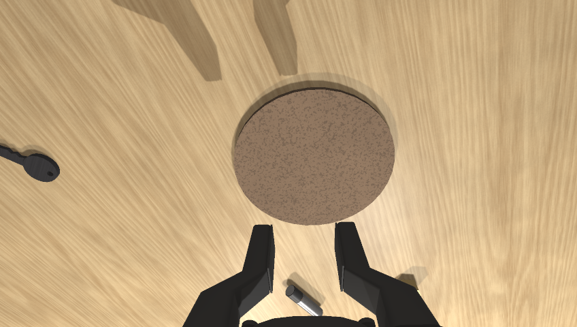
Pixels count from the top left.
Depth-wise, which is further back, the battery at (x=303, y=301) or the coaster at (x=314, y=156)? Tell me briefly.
It's the battery.
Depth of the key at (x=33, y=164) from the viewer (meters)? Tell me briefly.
That's 0.200m.
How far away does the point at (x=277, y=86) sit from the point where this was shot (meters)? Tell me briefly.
It's about 0.176m away.
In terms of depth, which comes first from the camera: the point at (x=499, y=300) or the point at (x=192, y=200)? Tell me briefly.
Looks like the point at (x=192, y=200).
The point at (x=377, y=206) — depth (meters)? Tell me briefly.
Looks like 0.225m.
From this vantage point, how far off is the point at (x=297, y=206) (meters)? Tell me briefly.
I'd say 0.219m.
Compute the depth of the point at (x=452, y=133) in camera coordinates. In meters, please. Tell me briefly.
Around 0.193m.
